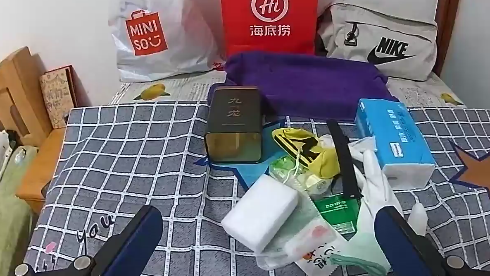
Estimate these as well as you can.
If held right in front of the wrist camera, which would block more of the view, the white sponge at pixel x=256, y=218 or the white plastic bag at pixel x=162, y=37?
the white plastic bag
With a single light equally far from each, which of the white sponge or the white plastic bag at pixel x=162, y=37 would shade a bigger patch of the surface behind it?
the white plastic bag
